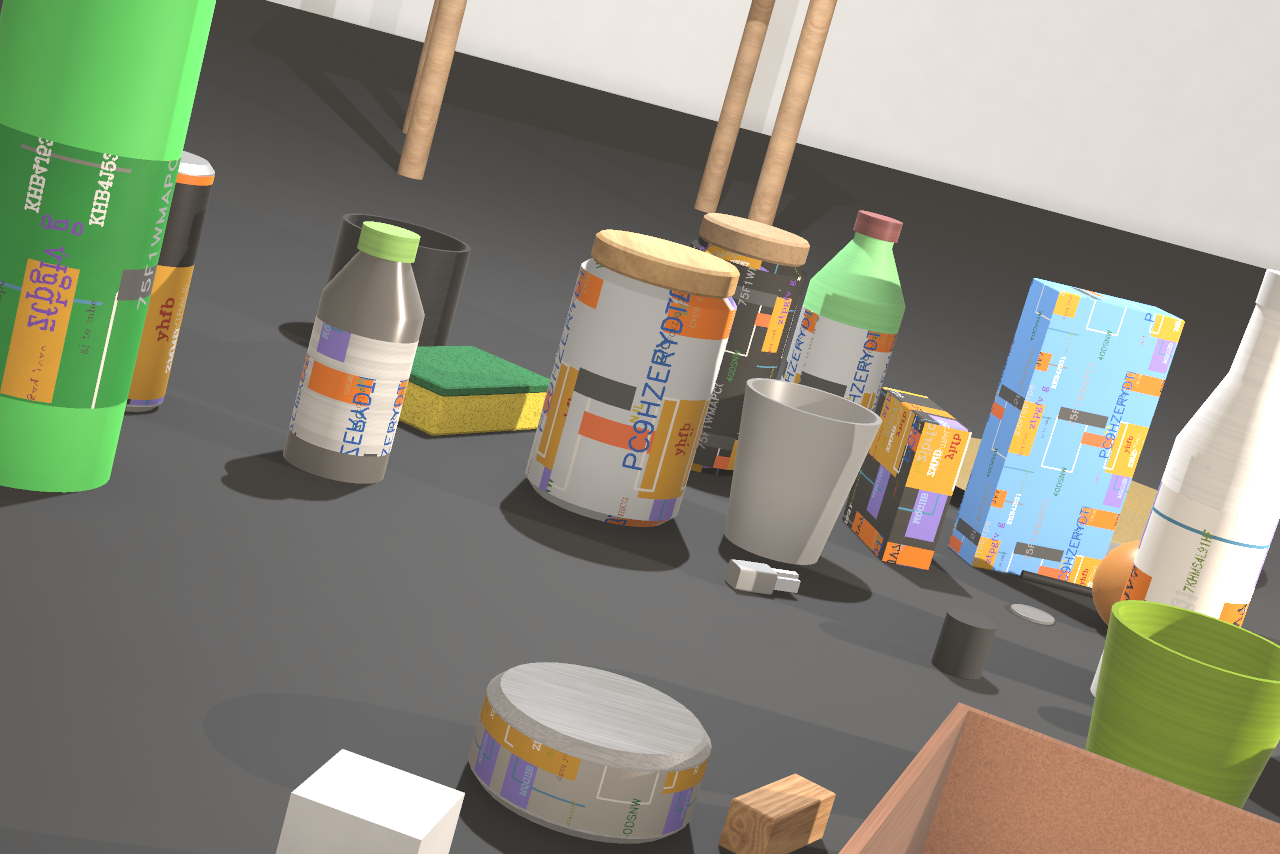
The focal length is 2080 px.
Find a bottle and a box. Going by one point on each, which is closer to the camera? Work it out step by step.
Bottle: at (359, 361), depth ≈ 105.4 cm
Box: at (907, 479), depth ≈ 119.6 cm
Compare the depths: 105.4 < 119.6
Closer to the camera: bottle
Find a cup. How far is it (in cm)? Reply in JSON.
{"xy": [1187, 699], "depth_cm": 82.6}
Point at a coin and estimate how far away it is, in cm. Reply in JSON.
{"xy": [1032, 614], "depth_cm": 117.7}
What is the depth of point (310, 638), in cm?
84.5
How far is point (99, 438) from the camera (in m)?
0.94
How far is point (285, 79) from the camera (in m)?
2.80
